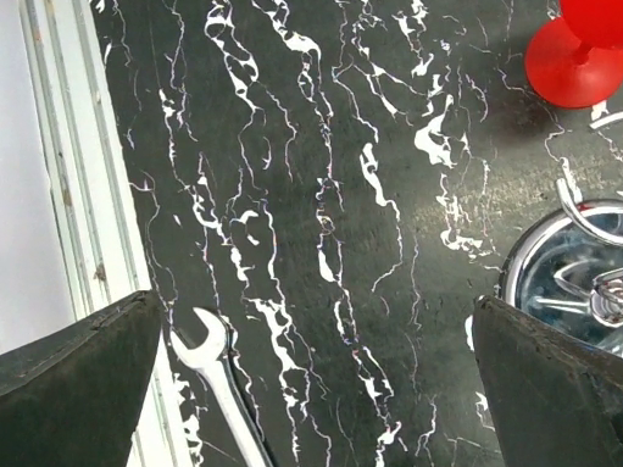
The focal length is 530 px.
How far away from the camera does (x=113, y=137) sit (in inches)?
18.62

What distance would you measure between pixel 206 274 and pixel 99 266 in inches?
4.54

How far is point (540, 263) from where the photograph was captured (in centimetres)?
39.1

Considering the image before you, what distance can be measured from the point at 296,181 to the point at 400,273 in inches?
4.43

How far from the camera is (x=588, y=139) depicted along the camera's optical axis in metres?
0.394

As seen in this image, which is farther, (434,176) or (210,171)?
(210,171)

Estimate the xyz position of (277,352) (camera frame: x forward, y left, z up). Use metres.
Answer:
(0.424, 0.027, -0.096)

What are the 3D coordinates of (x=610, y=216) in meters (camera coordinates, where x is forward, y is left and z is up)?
(0.382, -0.221, 0.013)

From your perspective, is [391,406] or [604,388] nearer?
[604,388]

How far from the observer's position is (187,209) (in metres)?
0.450

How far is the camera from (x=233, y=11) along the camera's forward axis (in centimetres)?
45.8

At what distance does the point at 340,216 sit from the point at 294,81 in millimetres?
121

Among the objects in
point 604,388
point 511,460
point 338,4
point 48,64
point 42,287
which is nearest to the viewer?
point 604,388

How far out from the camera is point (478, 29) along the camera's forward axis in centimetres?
41.7

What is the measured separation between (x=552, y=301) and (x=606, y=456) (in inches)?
13.27

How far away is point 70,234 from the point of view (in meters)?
0.502

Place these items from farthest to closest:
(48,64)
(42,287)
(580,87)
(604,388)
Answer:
(48,64), (42,287), (580,87), (604,388)

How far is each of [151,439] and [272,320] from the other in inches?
5.78

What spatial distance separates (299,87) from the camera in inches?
17.36

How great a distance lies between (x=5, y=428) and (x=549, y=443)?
0.094m

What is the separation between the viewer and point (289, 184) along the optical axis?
0.435 m

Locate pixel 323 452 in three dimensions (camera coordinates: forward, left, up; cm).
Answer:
(41.0, -1.0, -17.2)
